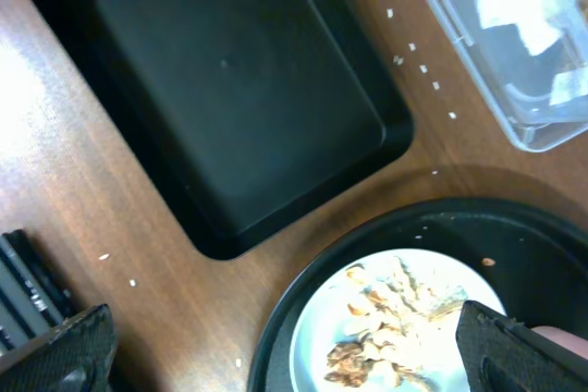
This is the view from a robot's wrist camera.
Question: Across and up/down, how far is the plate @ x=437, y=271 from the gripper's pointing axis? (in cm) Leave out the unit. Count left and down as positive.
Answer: -12.7, 11.8

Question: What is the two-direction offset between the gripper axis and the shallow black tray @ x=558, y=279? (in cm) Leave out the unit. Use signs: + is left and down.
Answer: -24.0, 13.1

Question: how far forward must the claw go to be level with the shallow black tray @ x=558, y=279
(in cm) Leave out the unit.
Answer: 17.8

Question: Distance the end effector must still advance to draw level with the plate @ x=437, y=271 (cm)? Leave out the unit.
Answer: 17.2

